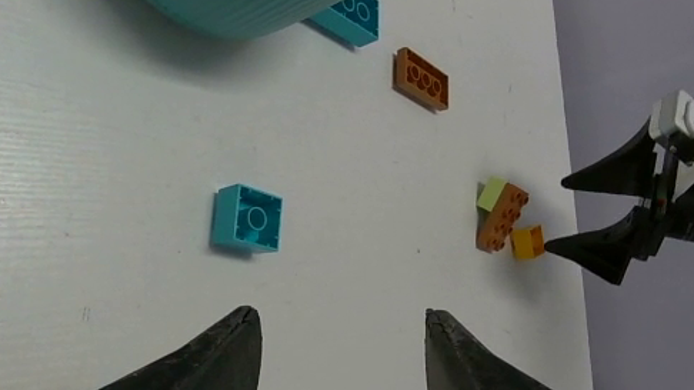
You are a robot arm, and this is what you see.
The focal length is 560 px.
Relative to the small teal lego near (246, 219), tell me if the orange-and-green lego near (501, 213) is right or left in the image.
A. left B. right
B. right
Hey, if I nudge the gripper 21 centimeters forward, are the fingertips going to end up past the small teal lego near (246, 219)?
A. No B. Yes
B. Yes
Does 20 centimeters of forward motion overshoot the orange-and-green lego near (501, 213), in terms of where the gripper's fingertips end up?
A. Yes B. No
B. No
